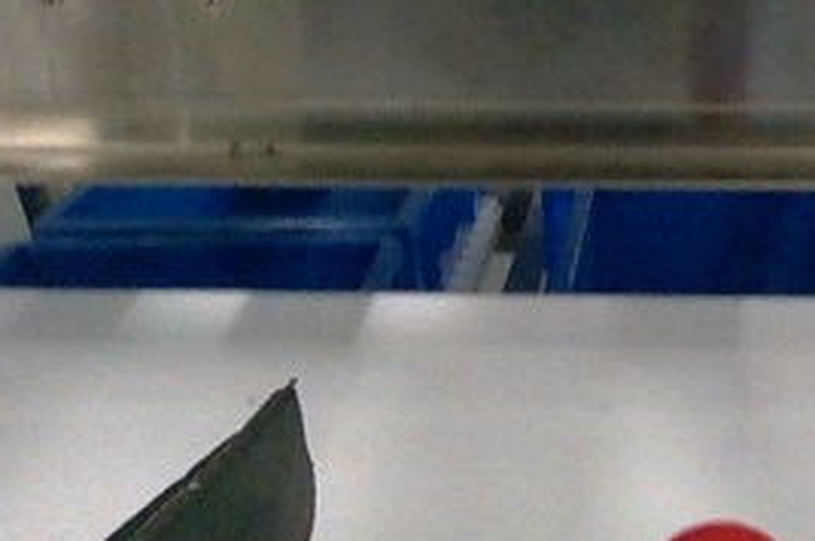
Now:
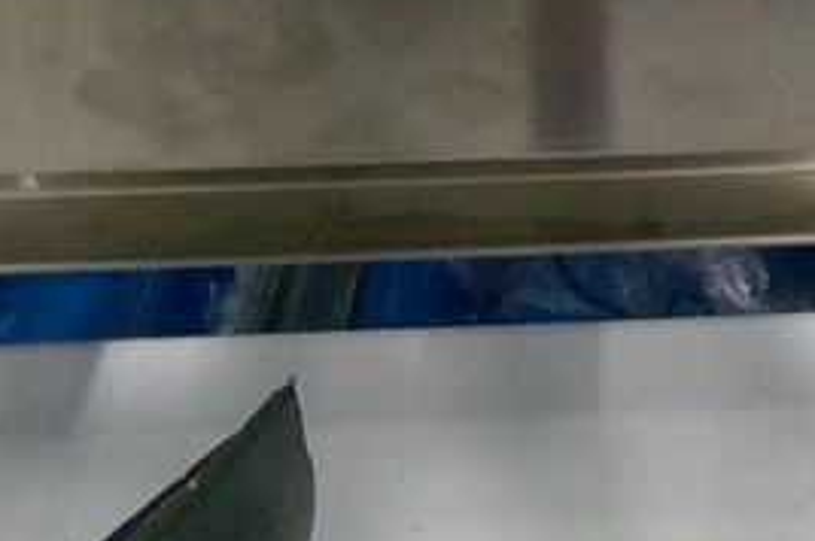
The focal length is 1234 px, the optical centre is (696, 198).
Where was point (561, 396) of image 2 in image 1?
[712, 337]
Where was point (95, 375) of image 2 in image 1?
[369, 311]
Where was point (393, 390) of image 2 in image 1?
[587, 328]
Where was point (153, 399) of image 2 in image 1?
[411, 327]
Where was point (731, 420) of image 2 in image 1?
out of view
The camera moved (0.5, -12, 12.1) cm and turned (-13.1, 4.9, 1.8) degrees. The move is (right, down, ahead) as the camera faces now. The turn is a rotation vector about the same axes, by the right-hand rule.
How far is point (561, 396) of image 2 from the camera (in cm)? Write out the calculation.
Match in image 1: (712, 337)
Lens distortion: small
With the camera's turn undone = (712, 337) rotated by (13.1, -4.9, -1.8) degrees = (606, 55)
Disparity in y = 55 - 396 = -341 px
Pixels from centre = 55 - 198 = -143 px
Depth = (focal length * move down - pixels from centre * move ahead) / disparity = (1234 * (-12) - (-143) * 12.1) / (-341) = (-14808 - (-1730.3)) / (-341) = -13077.7 / (-341) = 38.4 cm
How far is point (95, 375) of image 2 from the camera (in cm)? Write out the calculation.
Match in image 1: (369, 311)
Lens distortion: small
With the camera's turn undone = (369, 311) rotated by (13.1, -4.9, -1.8) degrees = (250, 39)
Disparity in y = 39 - 375 = -336 px
Pixels from centre = 39 - 198 = -159 px
Depth = (focal length * move down - pixels from centre * move ahead) / disparity = (1234 * (-12) - (-159) * 12.1) / (-336) = (-14808 - (-1923.9)) / (-336) = -12884.1 / (-336) = 38.3 cm
